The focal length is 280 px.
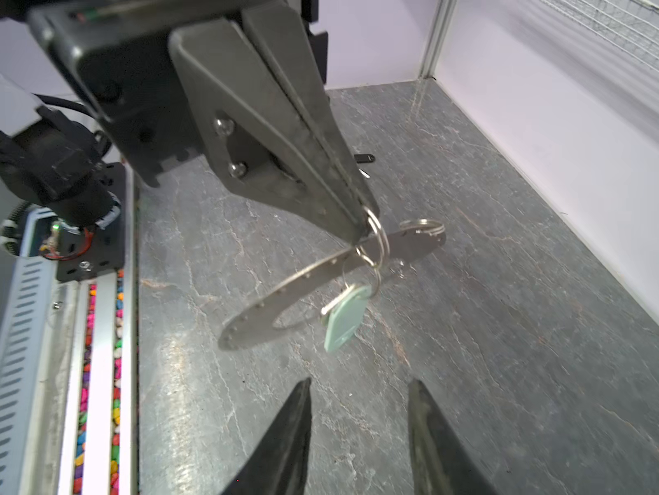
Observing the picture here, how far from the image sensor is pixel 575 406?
327 millimetres

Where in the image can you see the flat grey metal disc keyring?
[284,295]

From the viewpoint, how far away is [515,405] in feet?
1.078

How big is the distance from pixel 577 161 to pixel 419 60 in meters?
0.490

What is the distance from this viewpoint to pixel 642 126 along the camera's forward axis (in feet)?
1.223

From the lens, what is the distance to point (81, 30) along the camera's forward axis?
0.087m

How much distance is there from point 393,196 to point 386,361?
0.892ft

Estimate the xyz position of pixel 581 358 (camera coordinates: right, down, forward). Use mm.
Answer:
(354, 146, 357)

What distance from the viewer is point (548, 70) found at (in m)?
0.479

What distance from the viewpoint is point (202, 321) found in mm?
376

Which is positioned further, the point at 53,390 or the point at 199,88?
the point at 53,390

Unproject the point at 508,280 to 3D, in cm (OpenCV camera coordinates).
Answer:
(28.7, 4.9, 41.6)

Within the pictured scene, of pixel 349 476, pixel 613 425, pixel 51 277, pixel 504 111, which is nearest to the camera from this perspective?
pixel 349 476

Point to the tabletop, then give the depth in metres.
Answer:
(515,342), 0.367 metres

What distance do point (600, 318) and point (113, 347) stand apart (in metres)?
0.672

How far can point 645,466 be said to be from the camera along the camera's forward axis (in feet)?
0.972

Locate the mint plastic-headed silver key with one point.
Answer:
[344, 321]

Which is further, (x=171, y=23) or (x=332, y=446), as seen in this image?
(x=332, y=446)

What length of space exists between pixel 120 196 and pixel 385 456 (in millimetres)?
508

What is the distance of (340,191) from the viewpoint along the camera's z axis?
0.308 ft
